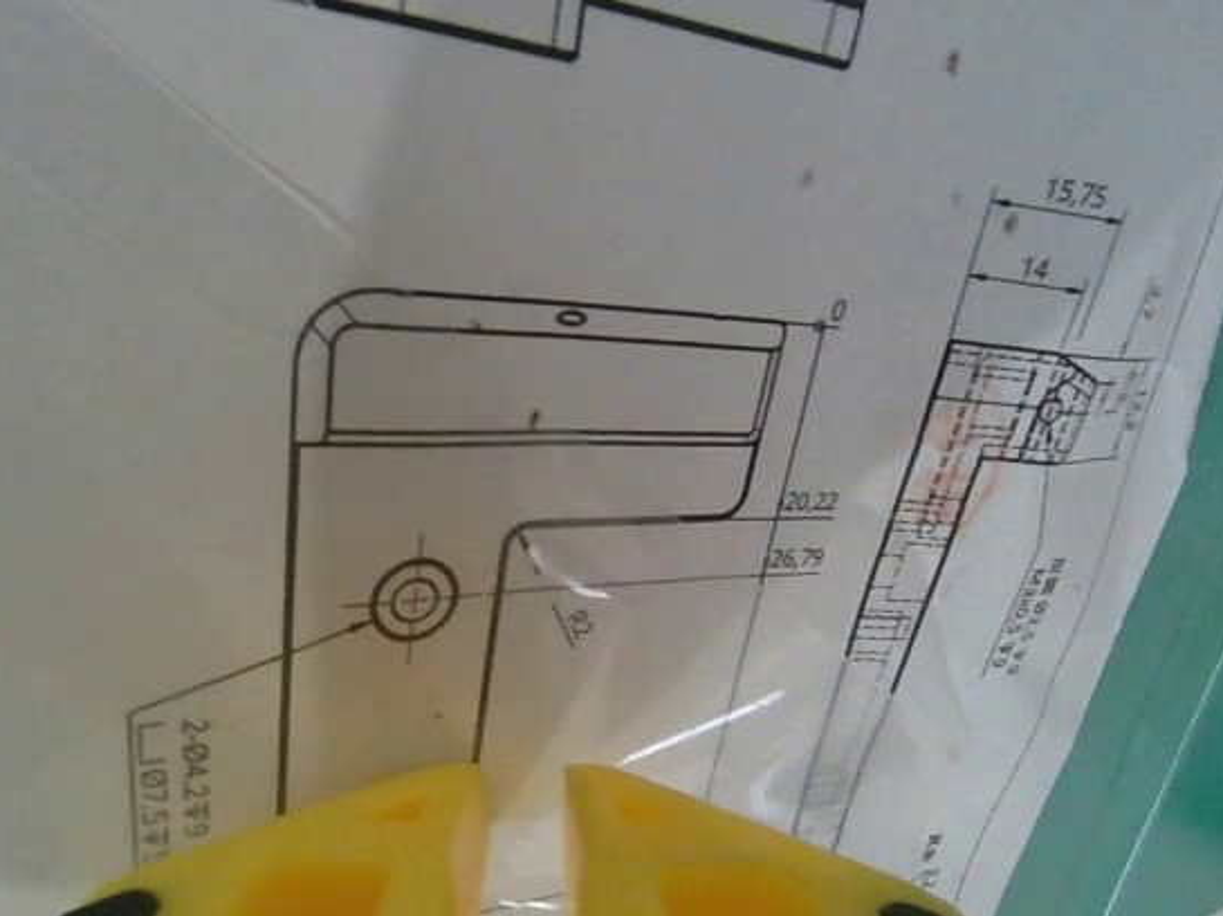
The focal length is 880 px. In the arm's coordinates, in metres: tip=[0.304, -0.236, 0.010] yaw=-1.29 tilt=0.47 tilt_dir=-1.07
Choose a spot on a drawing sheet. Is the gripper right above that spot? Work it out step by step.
Drawing sheet: pixel (138, 450)
Going straight down, the gripper lands at: (521, 808)
Gap right in the image ≈ -0.032 m
Gap up in the image ≈ 0.045 m
Image right, in the arm's axes = (cos(yaw), sin(yaw)) = (cos(-1.29), sin(-1.29)) = (0.277, -0.961)
Image up, in the arm's axes = (-sin(yaw), cos(yaw)) = (0.961, 0.277)
Move = gap right × image right + gap up × image up = -0.032 × (0.277, -0.961) + 0.045 × (0.961, 0.277) = (0.034, 0.043) m
Goal = tip + move = (0.304, -0.236) + (0.034, 0.043) = (0.338, -0.193) m
Length of the move = √(0.034² + 0.043²) = 0.055 m
Lined up (within 0.02 m)? 0.055 ≥ 0.02, so no
